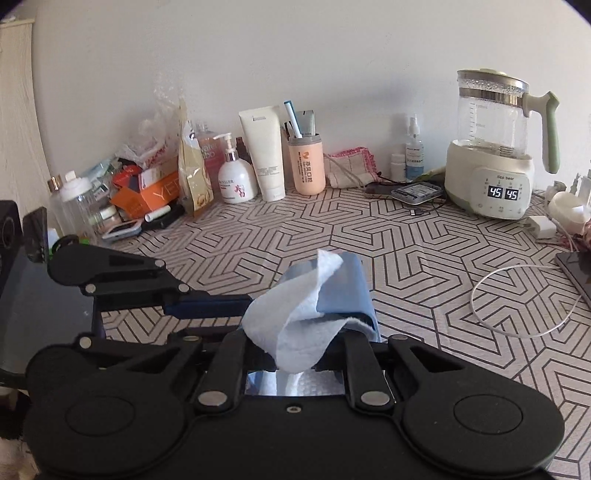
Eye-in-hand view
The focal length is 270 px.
If you measured straight from pixel (485, 409) to pixel (478, 257) with a ruler, what would you get?
Close to 305mm.
Is pixel (478, 257) further back in the scene than pixel (300, 184)? Reply YES or NO.
NO
Compare the depth of pixel (391, 283) and pixel (189, 132). Which is farther?
I'd go with pixel (189, 132).
How much distance lies between pixel (412, 98) and pixel (391, 283), point to point?
I'd say 420mm.
In terms of depth, which comes first from the camera: pixel (485, 409) or pixel (151, 104)?
Should be pixel (485, 409).
What's the depth to pixel (412, 98)?
It's 456mm away.
how far pixel (300, 184) from pixel (189, 132)
Just about 229mm.
